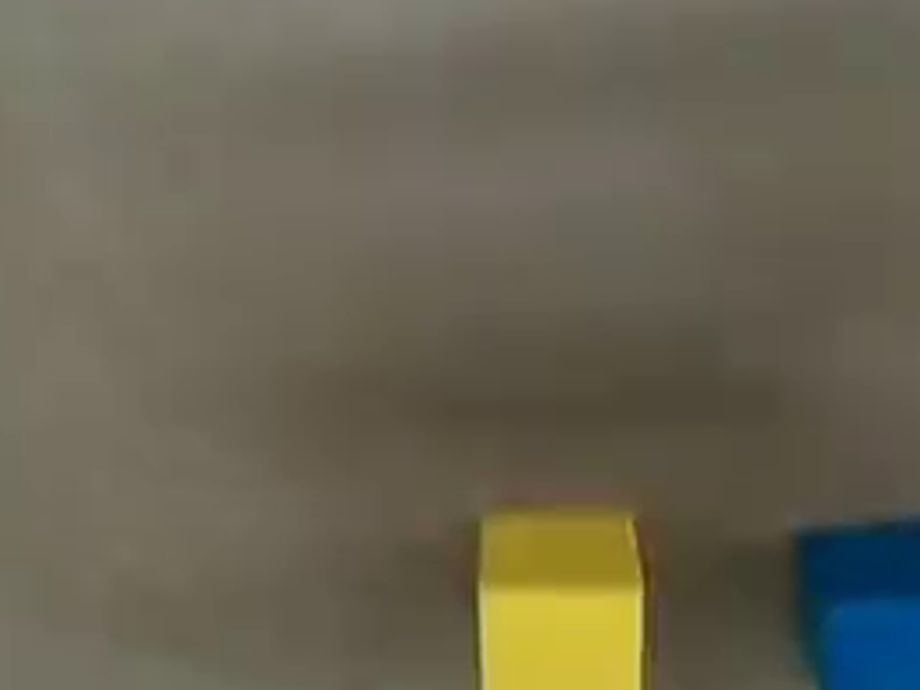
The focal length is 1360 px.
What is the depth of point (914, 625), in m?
0.405
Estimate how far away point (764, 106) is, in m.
0.392
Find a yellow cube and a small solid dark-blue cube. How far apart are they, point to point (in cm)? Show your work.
Yellow cube: pixel (557, 572), depth: about 41.5 cm
Small solid dark-blue cube: pixel (893, 597), depth: about 40.8 cm
Gap in the image plane: about 10.1 cm
Depth gap = 41.5 - 40.8 = 0.7 cm
Straight-line distance = sqrt(gap in the image plane^2 + depth gap^2) = sqrt(10.1^2 + 0.7^2) = 10.1 cm
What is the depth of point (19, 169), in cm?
40.2
